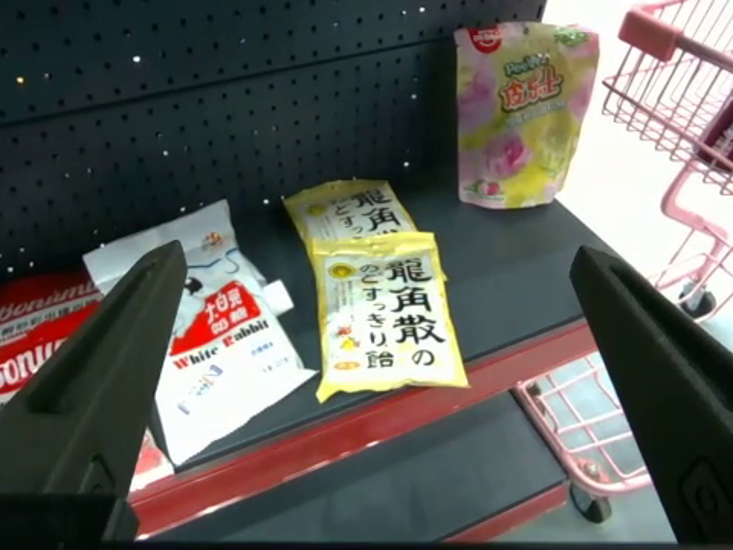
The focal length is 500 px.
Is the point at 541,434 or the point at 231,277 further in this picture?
the point at 541,434

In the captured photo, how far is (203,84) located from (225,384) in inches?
11.34

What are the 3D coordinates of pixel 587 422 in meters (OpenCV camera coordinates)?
(0.396, 0.266, 0.910)

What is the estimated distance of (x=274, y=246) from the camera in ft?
1.822

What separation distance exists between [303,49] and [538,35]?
0.254 m

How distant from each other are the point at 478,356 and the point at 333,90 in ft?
1.038

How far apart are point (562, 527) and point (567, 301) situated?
53.0cm

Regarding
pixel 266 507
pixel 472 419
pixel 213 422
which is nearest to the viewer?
pixel 213 422

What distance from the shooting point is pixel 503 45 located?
1.766 feet

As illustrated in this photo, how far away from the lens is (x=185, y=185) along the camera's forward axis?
0.541 metres

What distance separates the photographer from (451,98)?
61.0 cm

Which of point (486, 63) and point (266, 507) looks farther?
point (266, 507)

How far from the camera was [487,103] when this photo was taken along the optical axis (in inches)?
21.75

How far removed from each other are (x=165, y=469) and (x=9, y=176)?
1.026 feet

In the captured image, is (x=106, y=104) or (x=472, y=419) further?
(x=472, y=419)

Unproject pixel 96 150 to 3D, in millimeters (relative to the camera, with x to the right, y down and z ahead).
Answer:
(-261, -120, 476)

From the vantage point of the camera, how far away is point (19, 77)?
1.351 ft

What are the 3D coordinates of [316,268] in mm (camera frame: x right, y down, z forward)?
(-51, -6, 514)

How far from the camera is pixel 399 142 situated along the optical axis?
2.037 ft

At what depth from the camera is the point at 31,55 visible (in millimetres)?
406

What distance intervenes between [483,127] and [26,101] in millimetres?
449

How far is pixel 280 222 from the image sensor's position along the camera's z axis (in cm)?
58.3

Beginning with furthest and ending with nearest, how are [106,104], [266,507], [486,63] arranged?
[266,507] > [486,63] > [106,104]
